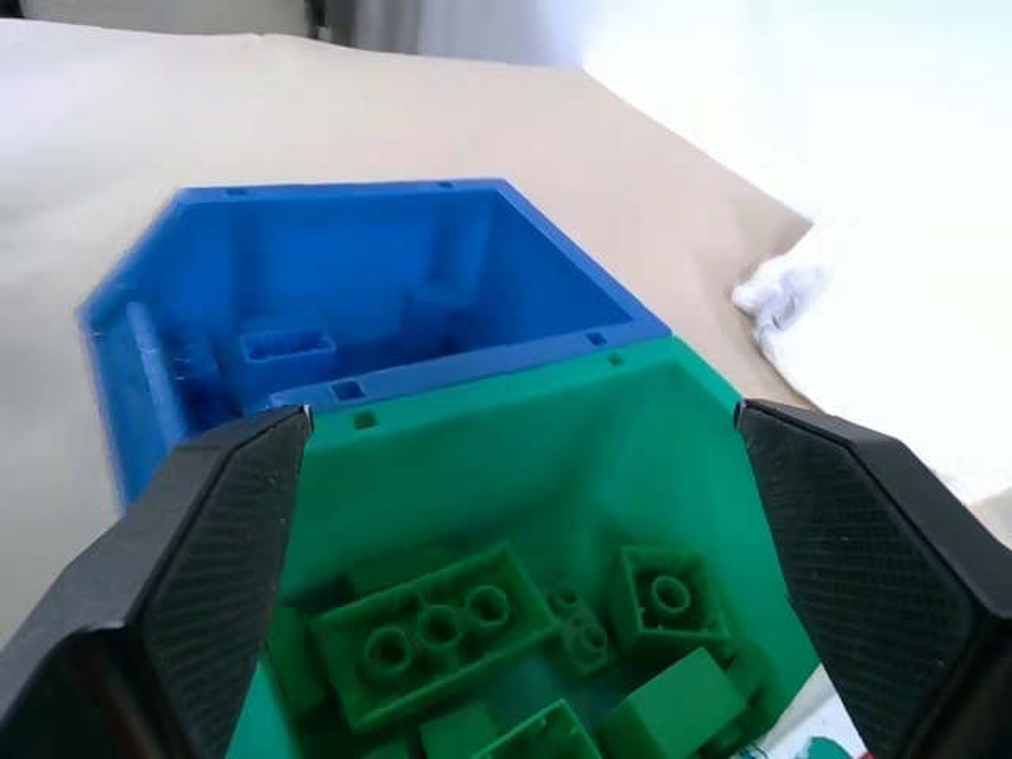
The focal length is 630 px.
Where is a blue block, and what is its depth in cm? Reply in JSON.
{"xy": [324, 296], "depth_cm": 25.2}
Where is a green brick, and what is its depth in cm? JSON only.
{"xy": [554, 734], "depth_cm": 15.8}
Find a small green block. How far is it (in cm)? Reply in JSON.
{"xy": [454, 736], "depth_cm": 16.2}
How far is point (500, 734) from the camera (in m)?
0.168
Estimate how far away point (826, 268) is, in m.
0.390
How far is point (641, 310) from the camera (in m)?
0.221
